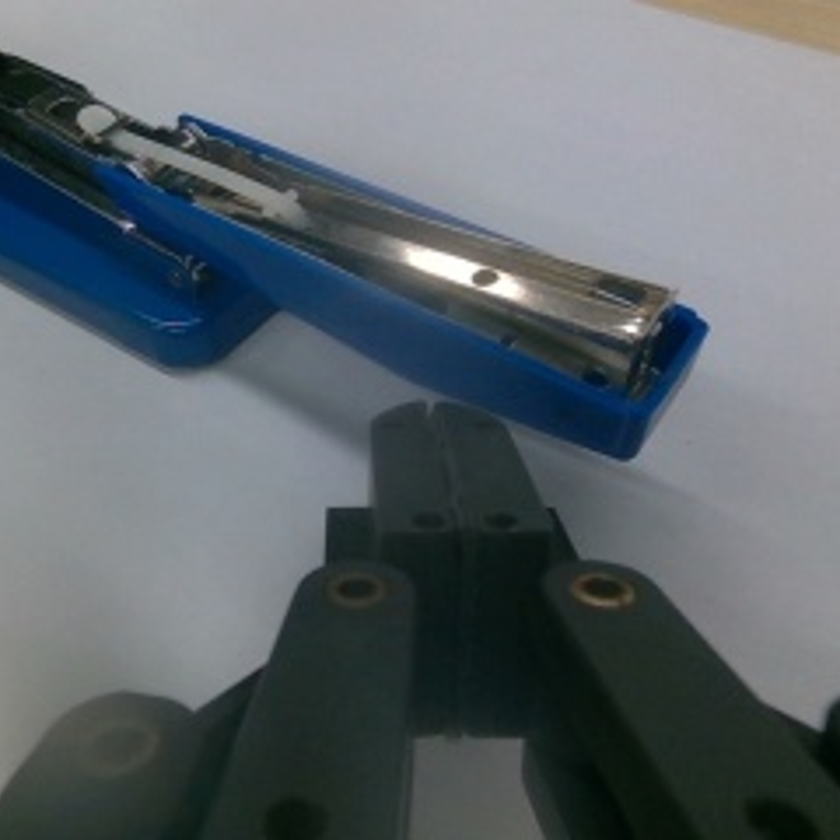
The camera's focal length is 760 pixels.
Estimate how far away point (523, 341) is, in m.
0.112
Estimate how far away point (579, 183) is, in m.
0.193
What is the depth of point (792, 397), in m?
0.148
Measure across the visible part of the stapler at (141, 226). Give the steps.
Actual span: about 4.8 cm
Opposite edges: (100, 333), (184, 118)
Span in pixels = sqrt((184 - 100)^2 + (333 - 118)^2) = 231 px
